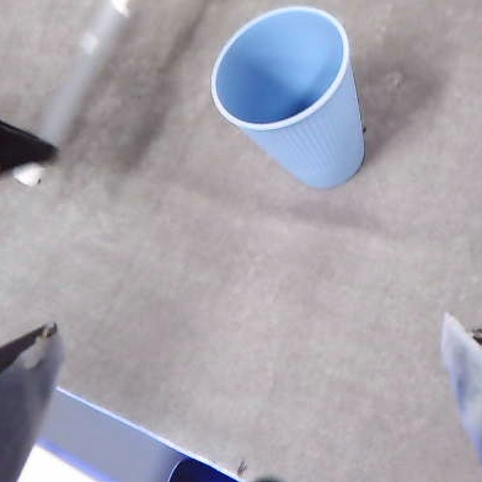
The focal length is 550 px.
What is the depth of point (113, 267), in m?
0.441
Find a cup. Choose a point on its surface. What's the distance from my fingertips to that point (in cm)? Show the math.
Where the fingertips would meet: pixel (257, 338), depth: about 13.4 cm
Cup: pixel (282, 85), depth: about 37.8 cm
Ahead = object depth - fingertip depth = 37.8 - 13.4 = 24.4 cm
Right of the fingertips: about 1.6 cm
Down from the fingertips: about -12.6 cm
Distance = sqrt(ahead^2 + right^2 + down^2) = sqrt(24.4^2 + 1.6^2 + (-12.6)^2) = 27.5 cm
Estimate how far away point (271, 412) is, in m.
0.355
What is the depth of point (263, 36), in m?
0.339
